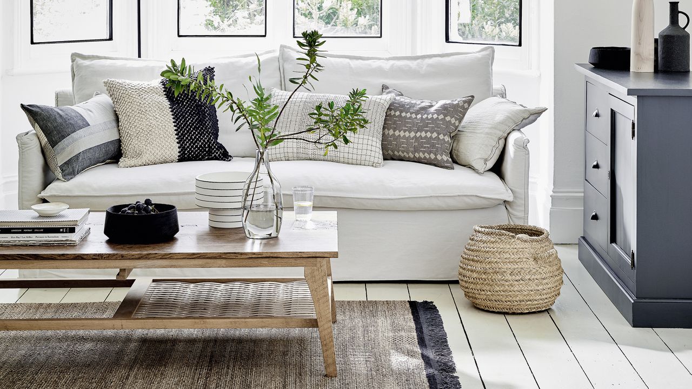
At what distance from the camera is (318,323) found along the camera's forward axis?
2.21 meters

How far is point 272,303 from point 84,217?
66cm

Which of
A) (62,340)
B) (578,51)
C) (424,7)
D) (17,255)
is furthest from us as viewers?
(424,7)

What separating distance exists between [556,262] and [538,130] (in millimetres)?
1735

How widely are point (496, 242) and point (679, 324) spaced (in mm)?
698

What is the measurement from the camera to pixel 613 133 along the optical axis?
9.72 ft

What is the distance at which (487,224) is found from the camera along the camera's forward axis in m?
3.16

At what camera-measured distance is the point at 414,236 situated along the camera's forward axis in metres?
3.14

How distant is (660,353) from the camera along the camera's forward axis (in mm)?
2459

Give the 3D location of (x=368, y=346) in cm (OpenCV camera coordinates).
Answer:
(7, 51, 250)

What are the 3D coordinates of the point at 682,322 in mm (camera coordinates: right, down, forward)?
(1196, 454, 2666)

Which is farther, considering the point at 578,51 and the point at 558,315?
the point at 578,51

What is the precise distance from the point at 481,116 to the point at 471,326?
106 cm

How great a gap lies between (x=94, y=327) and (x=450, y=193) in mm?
1514

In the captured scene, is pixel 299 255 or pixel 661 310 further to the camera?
pixel 661 310

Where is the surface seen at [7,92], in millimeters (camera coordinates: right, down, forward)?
(-1943, -585, 4305)

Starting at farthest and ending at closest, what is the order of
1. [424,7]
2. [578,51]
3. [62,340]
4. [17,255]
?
[424,7], [578,51], [62,340], [17,255]

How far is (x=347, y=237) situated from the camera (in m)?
3.14

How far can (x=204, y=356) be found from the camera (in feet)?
7.90

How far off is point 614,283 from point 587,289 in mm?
231

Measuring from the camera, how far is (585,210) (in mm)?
3477

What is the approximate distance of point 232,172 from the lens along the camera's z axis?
2564 mm
